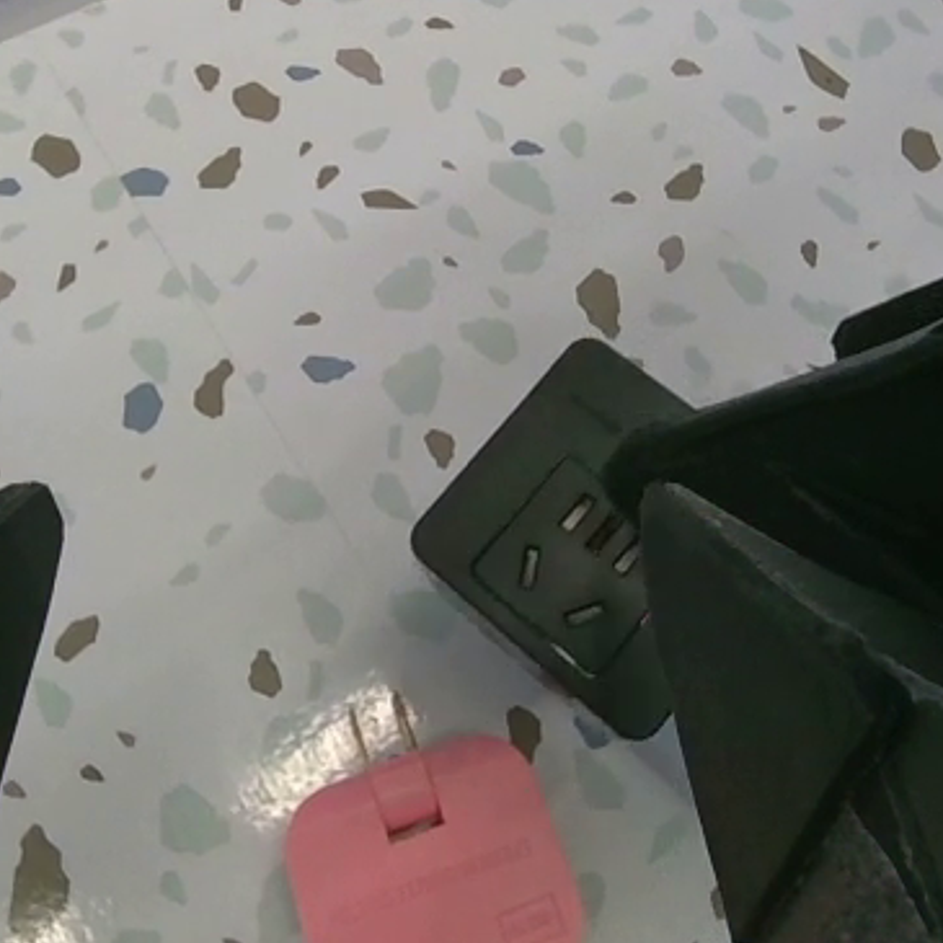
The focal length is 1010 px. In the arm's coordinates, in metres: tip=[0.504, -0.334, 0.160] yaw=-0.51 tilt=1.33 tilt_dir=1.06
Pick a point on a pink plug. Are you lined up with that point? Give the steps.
Pink plug: at (424, 856)
Spot straight below the gripper: (349, 677)
Gap right in the picture ≈ 0.019 m
Gap up in the picture ≈ -0.043 m
Picture right, in the arm's axes = (cos(yaw), sin(yaw)) = (cos(-0.51), sin(-0.51)) = (0.873, -0.488)
Picture up, in the arm's axes = (-sin(yaw), cos(yaw)) = (0.488, 0.873)
Move = gap right × picture right + gap up × picture up = 0.019 × (0.873, -0.488) + (-0.043) × (0.488, 0.873) = (-0.004, -0.047) m
Target = tip + move = (0.504, -0.334) + (-0.004, -0.047) = (0.500, -0.381) m
Length of the move = √((-0.004)² + (-0.047)²) = 0.047 m
Lined up (within 0.02 m)? 0.047 ≥ 0.02, so no
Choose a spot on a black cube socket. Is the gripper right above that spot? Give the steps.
Black cube socket: at (561, 546)
Spot straight below the gripper: (349, 677)
Gap right in the picture ≈ 0.042 m
Gap up in the picture ≈ 0.011 m
Picture right, in the arm's axes = (cos(yaw), sin(yaw)) = (cos(-0.51), sin(-0.51)) = (0.873, -0.488)
Picture up, in the arm's axes = (-sin(yaw), cos(yaw)) = (0.488, 0.873)
Move = gap right × picture right + gap up × picture up = 0.042 × (0.873, -0.488) + 0.011 × (0.488, 0.873) = (0.042, -0.011) m
Target = tip + move = (0.504, -0.334) + (0.042, -0.011) = (0.546, -0.345) m
Length of the move = √(0.042² + (-0.011)²) = 0.043 m
Lined up (within 0.02 m)? 0.043 ≥ 0.02, so no
